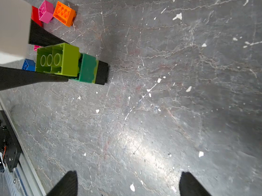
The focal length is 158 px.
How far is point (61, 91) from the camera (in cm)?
31.9
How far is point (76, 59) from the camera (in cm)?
18.8
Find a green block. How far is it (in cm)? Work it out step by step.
Pixel: (82, 66)
Endpoints: (86, 82), (89, 55)
Apparent span = √((89 - 86)² + (82 - 55)²) = 27 px
Physical span ≈ 3.3 cm
Distance from the camera = focal length · physical span / apparent span = 158 · 3.3 / 27 = 19.3 cm
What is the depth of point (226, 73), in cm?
15.1
